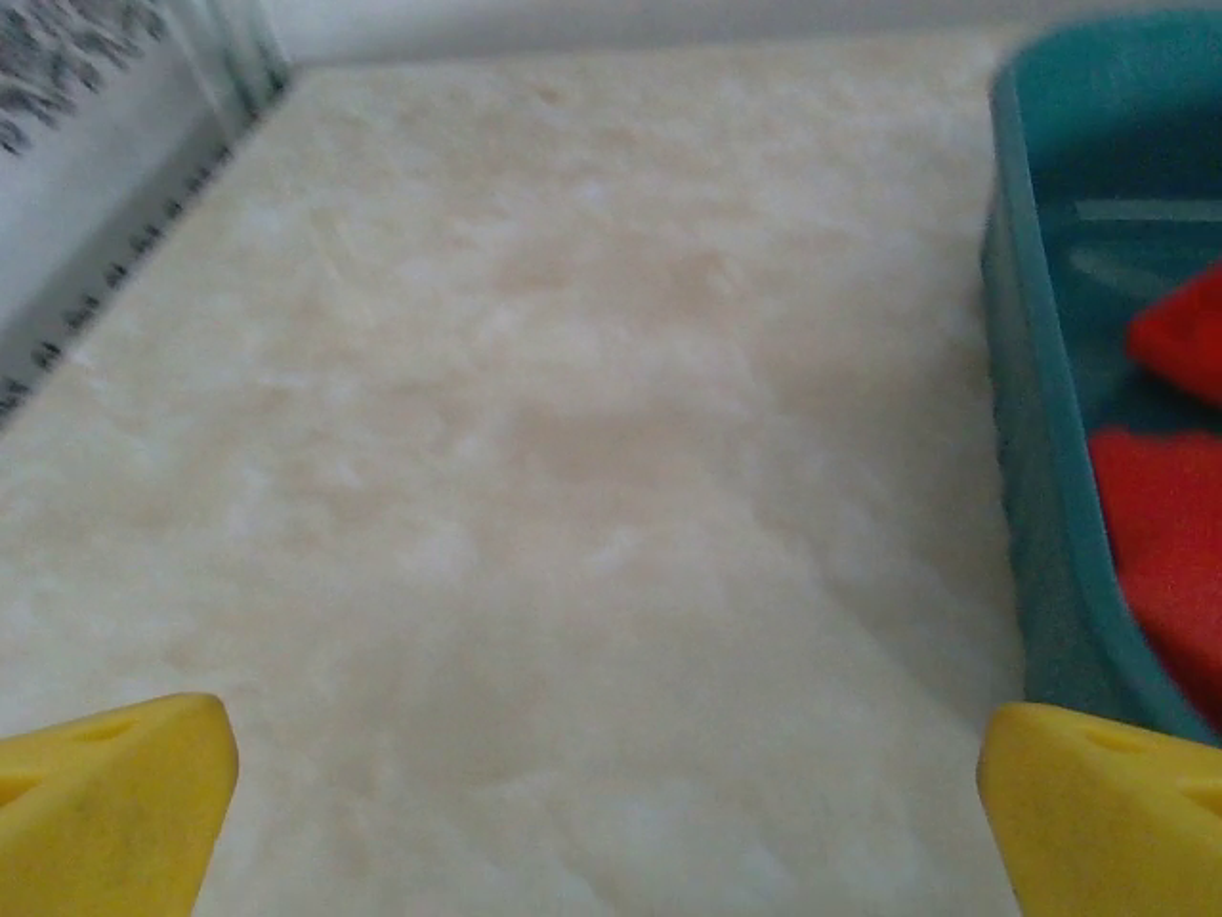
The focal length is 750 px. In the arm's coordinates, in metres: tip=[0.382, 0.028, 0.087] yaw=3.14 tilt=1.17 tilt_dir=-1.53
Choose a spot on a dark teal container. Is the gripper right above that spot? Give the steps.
Dark teal container: pixel (1104, 218)
Spot straight below the gripper: (638, 880)
Gap right in the image ≈ 0.162 m
Gap up in the image ≈ 0.189 m
Image right, in the arm's axes = (cos(yaw), sin(yaw)) = (cos(3.14), sin(3.14)) = (-1.000, 0.002)
Image up, in the arm's axes = (-sin(yaw), cos(yaw)) = (-0.002, -1.000)
Move = gap right × image right + gap up × image up = 0.162 × (-1.000, 0.002) + 0.189 × (-0.002, -1.000) = (-0.162, -0.189) m
Target = tip + move = (0.382, 0.028) + (-0.162, -0.189) = (0.220, -0.161) m
Distance to move = √((-0.162)² + (-0.189)²) = 0.249 m
Lined up (within 0.02 m)? 0.249 ≥ 0.02, so no
